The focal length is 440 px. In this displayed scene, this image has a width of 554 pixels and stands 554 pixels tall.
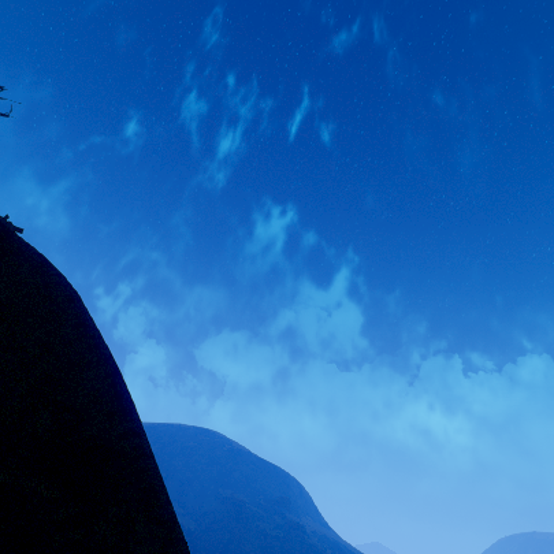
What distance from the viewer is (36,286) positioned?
41.2 ft

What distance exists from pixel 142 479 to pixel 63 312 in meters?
5.39

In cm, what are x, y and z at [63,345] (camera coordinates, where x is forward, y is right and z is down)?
(1210, -608, 196)

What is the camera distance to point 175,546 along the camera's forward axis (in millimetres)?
10030

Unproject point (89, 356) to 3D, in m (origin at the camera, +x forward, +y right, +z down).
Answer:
(12.65, -5.57, 2.36)

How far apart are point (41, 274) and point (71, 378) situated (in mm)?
3530

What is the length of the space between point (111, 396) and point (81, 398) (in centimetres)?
99

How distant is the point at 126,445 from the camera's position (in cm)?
1130

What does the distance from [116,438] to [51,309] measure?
4.23 meters

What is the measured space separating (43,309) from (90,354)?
6.21 ft

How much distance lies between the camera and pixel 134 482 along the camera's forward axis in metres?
10.5

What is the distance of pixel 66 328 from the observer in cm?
1251

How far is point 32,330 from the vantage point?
11563 millimetres

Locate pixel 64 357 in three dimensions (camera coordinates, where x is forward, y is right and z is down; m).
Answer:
(11.90, -5.94, 2.27)

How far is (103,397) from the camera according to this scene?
12106mm

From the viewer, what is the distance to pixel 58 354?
11758 mm

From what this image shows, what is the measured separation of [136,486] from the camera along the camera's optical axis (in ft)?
34.2
